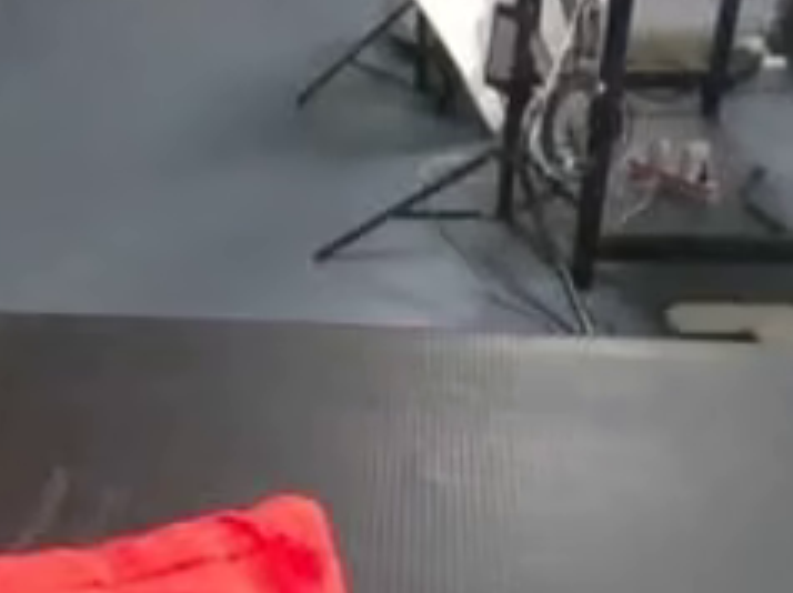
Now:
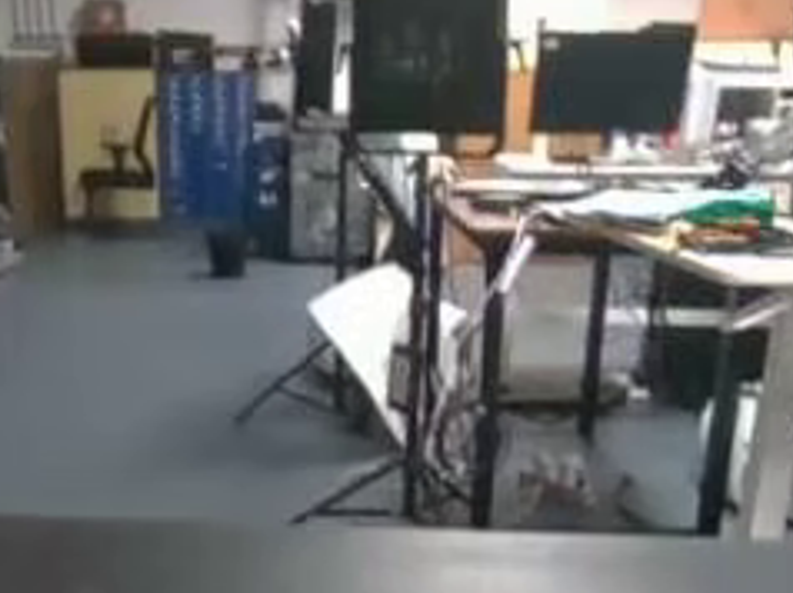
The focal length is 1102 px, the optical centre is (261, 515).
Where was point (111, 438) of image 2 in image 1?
[160, 123]
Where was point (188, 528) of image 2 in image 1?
[236, 338]
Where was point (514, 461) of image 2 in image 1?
[629, 150]
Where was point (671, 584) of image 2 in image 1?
out of view
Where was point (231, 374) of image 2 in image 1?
[296, 44]
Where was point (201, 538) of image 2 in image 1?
[259, 358]
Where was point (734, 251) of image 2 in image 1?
out of view
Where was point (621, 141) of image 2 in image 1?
out of view
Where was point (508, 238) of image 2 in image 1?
out of view
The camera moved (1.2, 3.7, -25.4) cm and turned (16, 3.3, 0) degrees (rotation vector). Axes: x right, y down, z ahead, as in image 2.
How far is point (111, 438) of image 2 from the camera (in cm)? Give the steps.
In image 1: (160, 123)
Lens distortion: small
Without the rotation = (160, 123) rotated by (-16, -3.3, 0) degrees = (103, 445)
Shift in x = 103 - 111 = -8 px, too small to triangulate
Depth: about 338.1 cm
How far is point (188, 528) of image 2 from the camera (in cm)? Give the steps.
In image 1: (236, 338)
Lens distortion: small
Without the rotation = (236, 338) rotated by (-16, -3.3, 0) degrees = (172, 648)
Shift in y = 648 - 528 = 120 px
Pixels from centre = 648 - 515 = 133 px
Depth = (focal length * move down - pixels from centre * move ahead) / shift = (1102 * 3.7 - 133 * (-25.4)) / 120 = (4077.4 - (-3378.2)) / 120 = 7455.6 / 120 = 62.1 cm
